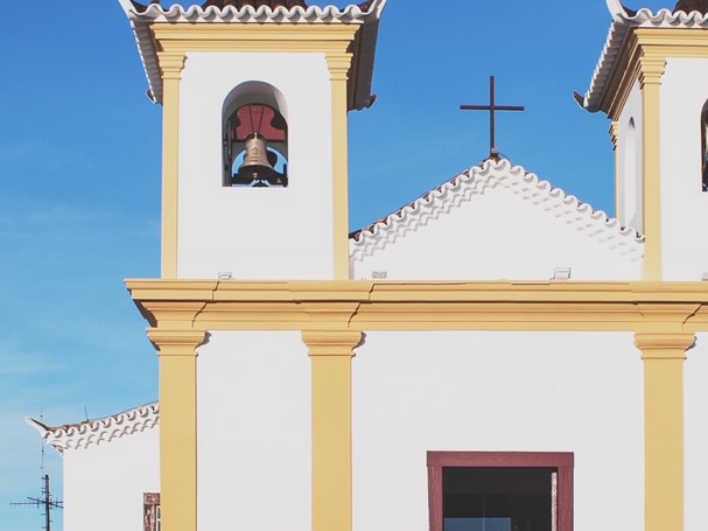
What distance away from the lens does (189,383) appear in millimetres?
18019

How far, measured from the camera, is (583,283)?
1822 centimetres

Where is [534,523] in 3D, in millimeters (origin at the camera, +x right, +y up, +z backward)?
(1974, -2813, -19851)

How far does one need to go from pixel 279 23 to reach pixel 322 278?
266 cm

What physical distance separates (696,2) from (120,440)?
346 inches

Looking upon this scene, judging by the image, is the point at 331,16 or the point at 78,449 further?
the point at 78,449

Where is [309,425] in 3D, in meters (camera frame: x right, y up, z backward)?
(-0.44, -1.58, -18.07)

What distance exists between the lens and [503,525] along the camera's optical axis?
19.8 meters

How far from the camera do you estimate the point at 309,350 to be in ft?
59.7

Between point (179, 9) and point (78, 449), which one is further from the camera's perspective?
point (78, 449)

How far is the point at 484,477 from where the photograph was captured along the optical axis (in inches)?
759

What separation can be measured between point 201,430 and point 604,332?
4.15 meters

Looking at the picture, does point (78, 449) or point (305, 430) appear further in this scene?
point (78, 449)

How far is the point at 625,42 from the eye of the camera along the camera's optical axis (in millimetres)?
19464

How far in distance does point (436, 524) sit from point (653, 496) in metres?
2.15

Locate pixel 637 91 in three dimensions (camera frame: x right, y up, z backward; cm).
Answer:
(300, 184, -1947)

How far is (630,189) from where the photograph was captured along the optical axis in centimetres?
2000

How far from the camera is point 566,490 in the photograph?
59.0 ft

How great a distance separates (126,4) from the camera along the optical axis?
18.8m

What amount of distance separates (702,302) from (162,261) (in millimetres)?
5416

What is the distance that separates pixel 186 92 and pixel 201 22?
0.72 m
